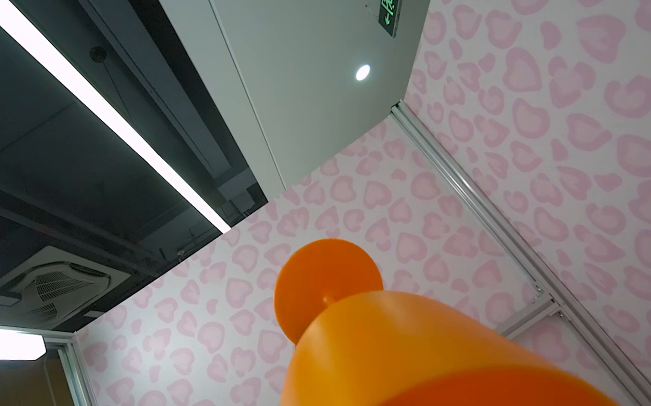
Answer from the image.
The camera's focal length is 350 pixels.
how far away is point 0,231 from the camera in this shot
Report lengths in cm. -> About 224.4 cm
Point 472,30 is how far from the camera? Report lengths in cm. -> About 67.4 cm
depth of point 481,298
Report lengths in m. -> About 0.810 m
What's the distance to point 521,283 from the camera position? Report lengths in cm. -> About 81.6 cm
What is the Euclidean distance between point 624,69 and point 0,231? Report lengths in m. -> About 3.252 m
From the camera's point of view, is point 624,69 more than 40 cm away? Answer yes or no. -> Yes
